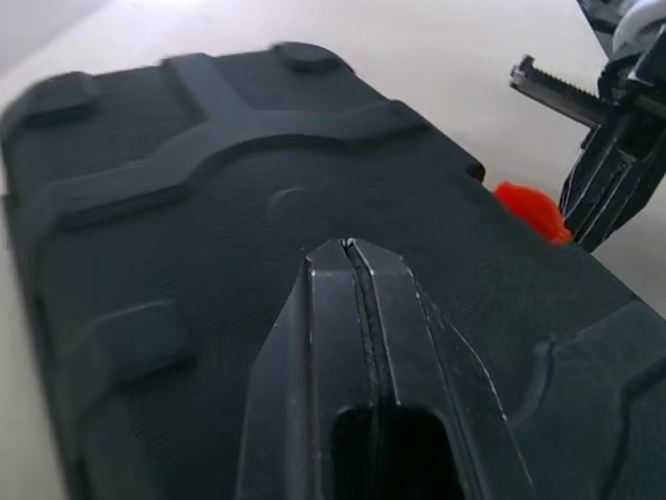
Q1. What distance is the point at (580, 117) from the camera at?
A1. 227 mm.

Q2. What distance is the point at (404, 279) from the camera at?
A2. 75 mm.

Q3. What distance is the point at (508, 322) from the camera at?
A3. 136 mm.

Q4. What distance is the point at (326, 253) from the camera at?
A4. 84 mm.

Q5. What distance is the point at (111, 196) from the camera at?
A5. 144 mm.

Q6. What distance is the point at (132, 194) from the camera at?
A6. 145 mm.

